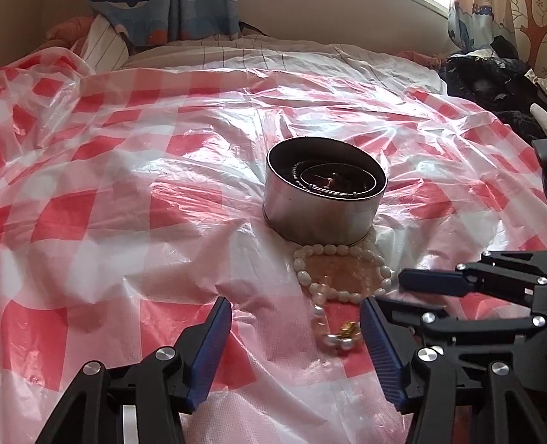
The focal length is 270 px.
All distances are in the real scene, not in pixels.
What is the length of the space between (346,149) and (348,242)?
9.5cm

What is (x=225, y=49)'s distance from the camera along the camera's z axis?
0.650 metres

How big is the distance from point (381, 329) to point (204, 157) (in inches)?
8.86

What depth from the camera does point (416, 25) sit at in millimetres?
902

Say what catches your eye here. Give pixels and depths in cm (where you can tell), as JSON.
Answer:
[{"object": "small gold clasp", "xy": [349, 329], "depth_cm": 14.4}, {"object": "round silver metal tin", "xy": [324, 196], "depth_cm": 17.2}, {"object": "white oval-bead bracelet", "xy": [341, 276]}]

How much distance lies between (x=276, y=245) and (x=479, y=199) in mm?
249

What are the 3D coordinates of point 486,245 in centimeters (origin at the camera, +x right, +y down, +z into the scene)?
(20.7, 2.0, 19.8)

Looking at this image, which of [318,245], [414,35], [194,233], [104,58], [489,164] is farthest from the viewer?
[414,35]

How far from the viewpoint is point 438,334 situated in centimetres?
9.7

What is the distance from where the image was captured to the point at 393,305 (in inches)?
5.38

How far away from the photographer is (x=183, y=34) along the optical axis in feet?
2.277

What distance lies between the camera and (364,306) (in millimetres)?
114

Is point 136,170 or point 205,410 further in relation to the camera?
point 136,170

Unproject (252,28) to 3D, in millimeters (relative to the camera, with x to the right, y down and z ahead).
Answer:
(-96, -760, 842)

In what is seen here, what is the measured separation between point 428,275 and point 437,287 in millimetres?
12

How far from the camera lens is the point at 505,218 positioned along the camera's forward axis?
221 mm

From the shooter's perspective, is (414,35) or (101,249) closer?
(101,249)

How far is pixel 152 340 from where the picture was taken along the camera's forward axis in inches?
4.63
